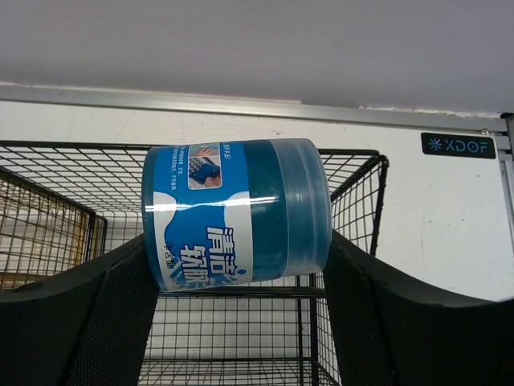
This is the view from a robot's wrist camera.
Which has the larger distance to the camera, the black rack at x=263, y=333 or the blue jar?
black rack
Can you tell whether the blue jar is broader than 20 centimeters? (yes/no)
No
